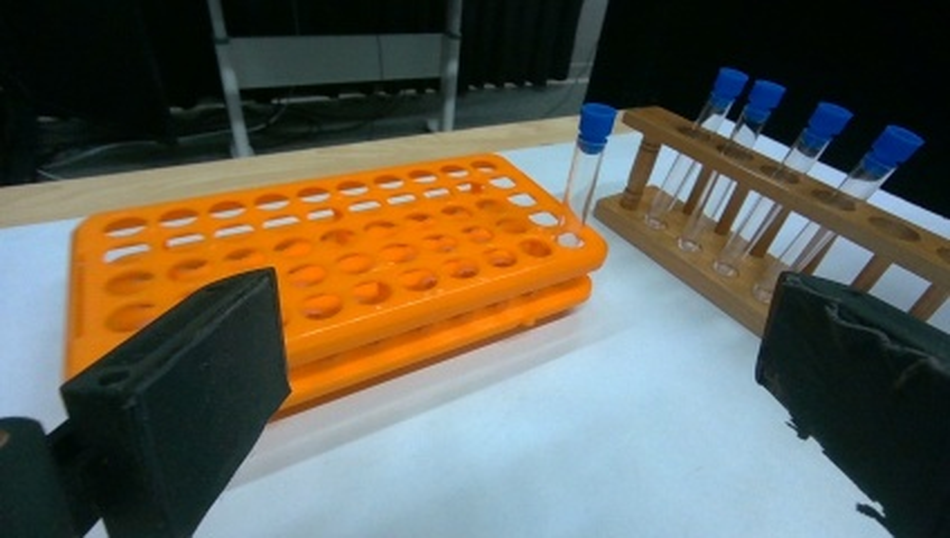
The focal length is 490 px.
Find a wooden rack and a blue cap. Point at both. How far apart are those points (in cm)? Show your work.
Wooden rack: pixel (901, 245), depth ≈ 22.4 cm
Blue cap: pixel (599, 115), depth ≈ 22.2 cm
Difference in the image plane ≈ 15.3 cm
Depth difference = 22.4 - 22.2 = 0.2 cm
Straight-line distance = sqrt(difference in the image plane^2 + depth difference^2) = sqrt(15.3^2 + 0.2^2) = 15.3 cm
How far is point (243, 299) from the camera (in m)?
0.073
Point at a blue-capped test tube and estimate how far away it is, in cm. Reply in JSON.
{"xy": [830, 117], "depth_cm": 24.7}
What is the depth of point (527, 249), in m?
0.263
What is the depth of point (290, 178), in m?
0.416
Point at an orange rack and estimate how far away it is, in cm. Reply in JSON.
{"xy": [420, 256], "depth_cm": 23.8}
